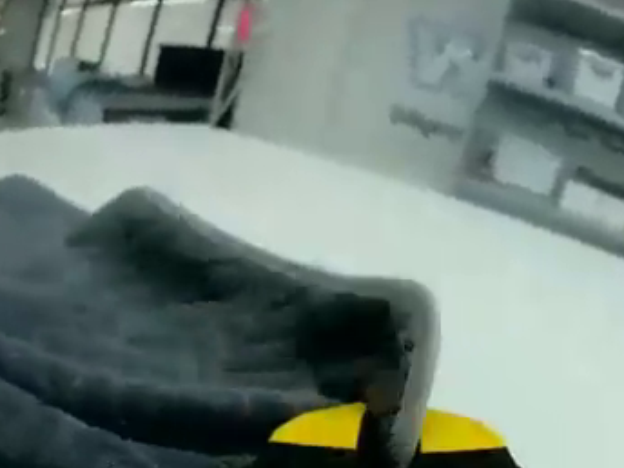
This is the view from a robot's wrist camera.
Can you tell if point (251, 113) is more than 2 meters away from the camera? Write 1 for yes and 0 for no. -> 1
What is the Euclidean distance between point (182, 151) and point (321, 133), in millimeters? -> 2081
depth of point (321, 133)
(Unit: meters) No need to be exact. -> 2.66
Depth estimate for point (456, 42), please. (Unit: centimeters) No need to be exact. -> 221
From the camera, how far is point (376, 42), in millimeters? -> 2380
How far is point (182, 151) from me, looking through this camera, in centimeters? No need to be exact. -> 68
